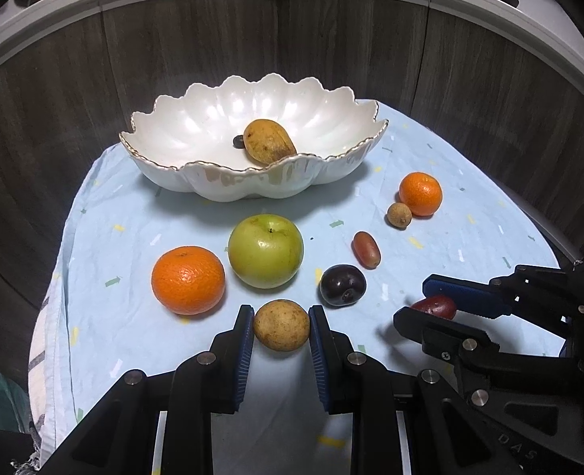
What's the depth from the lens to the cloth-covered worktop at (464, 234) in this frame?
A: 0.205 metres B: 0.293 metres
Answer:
A
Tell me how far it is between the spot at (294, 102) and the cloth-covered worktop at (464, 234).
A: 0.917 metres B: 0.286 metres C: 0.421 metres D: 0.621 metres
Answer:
B
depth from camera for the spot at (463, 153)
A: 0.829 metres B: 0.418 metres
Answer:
B
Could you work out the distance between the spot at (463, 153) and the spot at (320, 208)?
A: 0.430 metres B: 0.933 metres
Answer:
A
